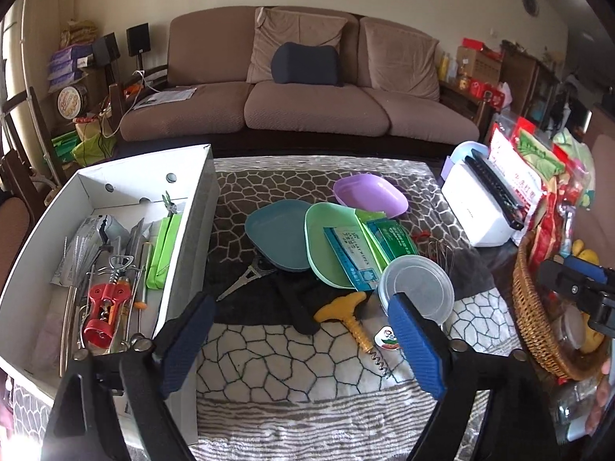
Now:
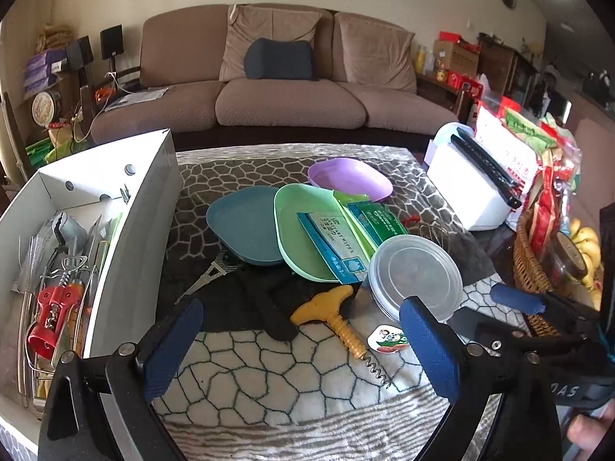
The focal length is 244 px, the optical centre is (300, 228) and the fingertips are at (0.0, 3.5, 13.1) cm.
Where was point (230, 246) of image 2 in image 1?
[265, 254]
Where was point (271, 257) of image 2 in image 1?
[300, 265]
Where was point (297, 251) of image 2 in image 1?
[322, 261]
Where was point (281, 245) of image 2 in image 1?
[309, 255]
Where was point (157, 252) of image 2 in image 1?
[202, 256]
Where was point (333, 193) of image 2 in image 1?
[355, 211]
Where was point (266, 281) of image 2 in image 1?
[295, 285]
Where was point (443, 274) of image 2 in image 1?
[439, 288]
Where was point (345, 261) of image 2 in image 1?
[361, 272]
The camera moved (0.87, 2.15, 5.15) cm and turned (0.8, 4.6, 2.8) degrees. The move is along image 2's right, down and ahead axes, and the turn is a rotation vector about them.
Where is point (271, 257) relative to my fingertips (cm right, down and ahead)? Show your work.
Same point in image 1: (300, 265)
Lens distortion: small
Without the rotation = (300, 265) rotated by (-0.8, -4.6, -2.8) degrees = (282, 269)
Shift in y = 269 − 257 = 12 px
Pixels from centre = 269 − 228 = 41 px
Depth = (focal length × move down − pixels from centre × move ahead) / shift = (244 × 2.15 − 41 × 5.15) / 12 = (524.6 − 211.15) / 12 = 313.45 / 12 = 26.1 cm
Right of the camera = (x − centre x) × depth / focal length = (271 − 300) × 26.1 / 244 = -3.1 cm
Down from the camera = (y − centre y) × depth / focal length = (257 − 228) × 26.1 / 244 = 3.1 cm
Offset = (right, down, depth) − fingertips = (-3.1, 3.1, 26.1) − (0.0, 3.5, 13.1) = (-3.1, -0.4, 13.0) cm
Between the fingers? no
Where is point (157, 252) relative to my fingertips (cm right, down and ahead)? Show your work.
Same point in image 1: (202, 256)
Lens distortion: too large to triangulate
Depth by eye ≈ 23.7 cm
Right of the camera ≈ -15.9 cm
Down from the camera ≈ 2.6 cm
Offset = (right, down, depth) − fingertips = (-15.9, 2.6, 23.7) − (0.0, 3.5, 13.1) = (-15.9, -0.9, 10.6) cm
Between the fingers? no
